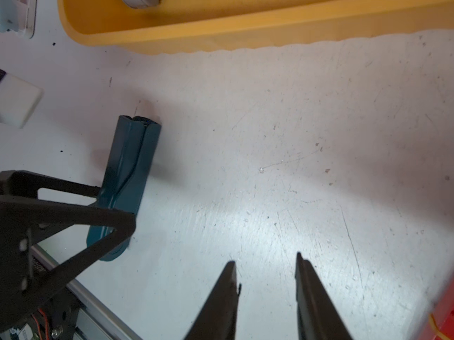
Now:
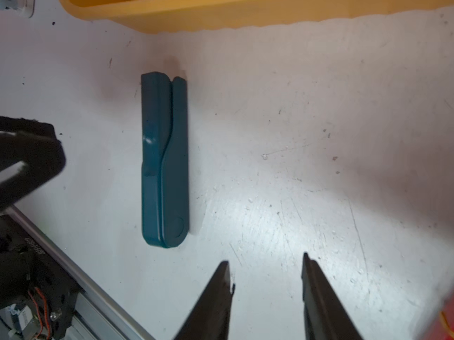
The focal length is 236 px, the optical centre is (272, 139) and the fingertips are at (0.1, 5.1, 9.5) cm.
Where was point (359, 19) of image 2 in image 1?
[345, 41]
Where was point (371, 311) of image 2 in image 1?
[365, 316]
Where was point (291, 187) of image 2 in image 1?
[287, 198]
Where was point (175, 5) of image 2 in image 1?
[174, 34]
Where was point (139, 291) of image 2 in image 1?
[141, 304]
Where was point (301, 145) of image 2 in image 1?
[295, 159]
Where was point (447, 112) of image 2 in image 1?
[429, 126]
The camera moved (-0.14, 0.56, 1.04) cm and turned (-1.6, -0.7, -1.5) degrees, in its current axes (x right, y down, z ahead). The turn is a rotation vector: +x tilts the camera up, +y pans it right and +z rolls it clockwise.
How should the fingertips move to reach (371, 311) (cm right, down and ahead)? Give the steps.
Match in image 1: (365, 316)
Lens distortion: small
Corrected for the turn = (365, 316) rotated by (1.6, 0.7, 1.5) degrees = (362, 309)
Shift in x = 362 − 371 = -9 px, too small to triangulate
Depth by eye ≈ 16.3 cm
Right of the camera ≈ 6.8 cm
Down from the camera ≈ 11.1 cm
From the fingertips = (right, down, depth) − fingertips = (6.8, 11.1, 16.3) − (0.1, 5.1, 9.5) = (6.7, 6.0, 6.8) cm
Would closing now pinch that exact spot? no
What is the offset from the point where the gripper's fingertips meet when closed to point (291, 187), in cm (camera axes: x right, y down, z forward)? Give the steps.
Match in image 1: (287, 198)
Lens distortion: small
Corrected for the turn = (287, 198) rotated by (1.6, 0.7, 1.5) degrees = (288, 191)
Shift in y = 191 − 187 = 4 px, too small to triangulate
Depth by eye ≈ 18.8 cm
Right of the camera ≈ 1.5 cm
Down from the camera ≈ 3.5 cm
From the fingertips = (right, down, depth) − fingertips = (1.5, 3.5, 18.8) − (0.1, 5.1, 9.5) = (1.4, -1.6, 9.3) cm
Would closing now pinch that exact spot? no
